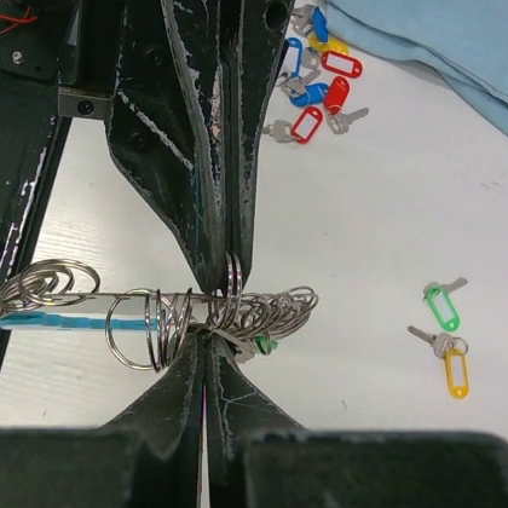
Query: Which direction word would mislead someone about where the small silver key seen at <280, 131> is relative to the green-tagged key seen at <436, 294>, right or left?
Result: Right.
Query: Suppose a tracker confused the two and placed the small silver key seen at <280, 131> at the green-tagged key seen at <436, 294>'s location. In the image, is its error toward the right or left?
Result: Right.
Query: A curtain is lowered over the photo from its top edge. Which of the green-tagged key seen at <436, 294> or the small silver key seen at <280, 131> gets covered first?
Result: The small silver key.
